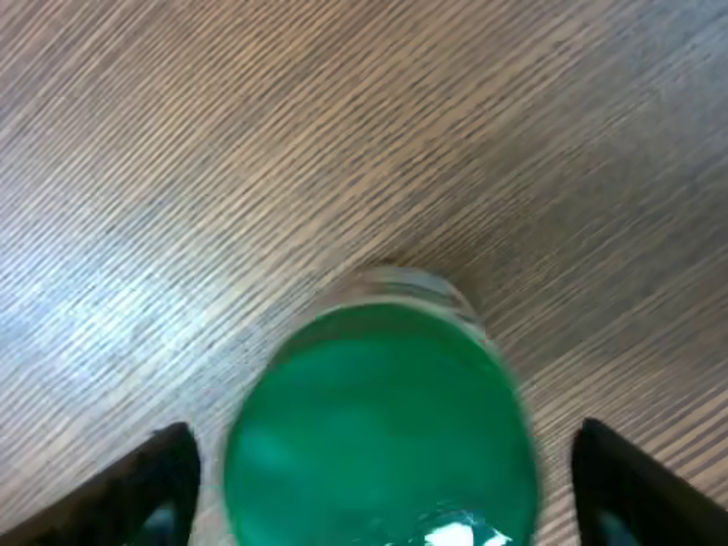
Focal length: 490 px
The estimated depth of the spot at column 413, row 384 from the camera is 93 millimetres.
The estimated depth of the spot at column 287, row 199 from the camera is 179 millimetres.
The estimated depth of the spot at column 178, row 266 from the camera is 187 millimetres.
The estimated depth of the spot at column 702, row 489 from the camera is 181 millimetres.
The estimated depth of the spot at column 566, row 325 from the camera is 176 millimetres.
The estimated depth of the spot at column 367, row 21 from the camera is 167 millimetres.
